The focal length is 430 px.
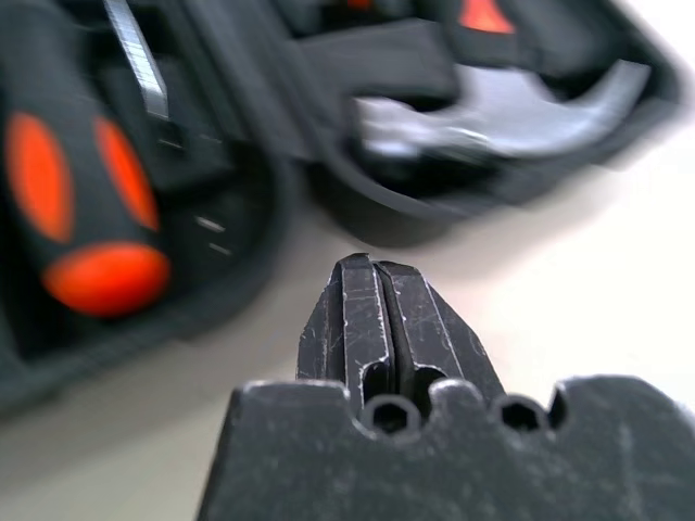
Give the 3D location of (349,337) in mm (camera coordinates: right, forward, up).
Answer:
(1, 67, -13)

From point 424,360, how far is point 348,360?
0.011 meters

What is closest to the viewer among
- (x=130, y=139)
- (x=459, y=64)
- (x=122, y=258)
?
(x=122, y=258)

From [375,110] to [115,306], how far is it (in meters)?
0.091

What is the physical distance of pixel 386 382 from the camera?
0.064 metres

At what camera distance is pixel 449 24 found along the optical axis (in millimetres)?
154

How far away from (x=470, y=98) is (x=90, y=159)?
115mm

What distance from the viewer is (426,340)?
6.7 cm

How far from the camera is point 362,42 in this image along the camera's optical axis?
0.141 m

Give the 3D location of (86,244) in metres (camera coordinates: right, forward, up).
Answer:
(-0.057, 0.096, 0.002)

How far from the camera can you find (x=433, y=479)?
4.2 cm

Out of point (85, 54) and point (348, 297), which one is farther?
point (85, 54)

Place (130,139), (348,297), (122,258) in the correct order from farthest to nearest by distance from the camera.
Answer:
(130,139)
(122,258)
(348,297)

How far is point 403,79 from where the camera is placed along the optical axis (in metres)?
0.139

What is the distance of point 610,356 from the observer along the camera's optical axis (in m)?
0.138

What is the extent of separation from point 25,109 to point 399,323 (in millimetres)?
108

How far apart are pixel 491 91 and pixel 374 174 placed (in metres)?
0.055

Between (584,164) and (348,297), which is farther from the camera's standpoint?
(584,164)

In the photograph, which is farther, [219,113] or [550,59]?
[550,59]

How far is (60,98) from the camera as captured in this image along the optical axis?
0.371 feet

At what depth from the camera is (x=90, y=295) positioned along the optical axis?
0.096 metres

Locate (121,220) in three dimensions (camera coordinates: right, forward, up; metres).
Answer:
(-0.053, 0.103, 0.008)

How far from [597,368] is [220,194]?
128mm
